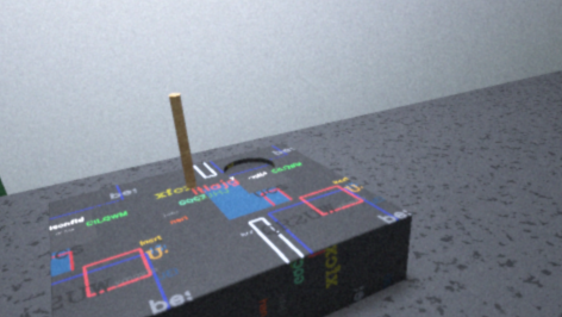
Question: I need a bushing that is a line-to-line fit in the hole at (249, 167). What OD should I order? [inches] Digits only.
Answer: 1.7

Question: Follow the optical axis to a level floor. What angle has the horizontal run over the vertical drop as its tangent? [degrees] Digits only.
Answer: 68

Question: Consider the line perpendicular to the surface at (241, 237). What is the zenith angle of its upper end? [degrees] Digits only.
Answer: 0

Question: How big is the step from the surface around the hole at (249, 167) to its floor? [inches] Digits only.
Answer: 0.2

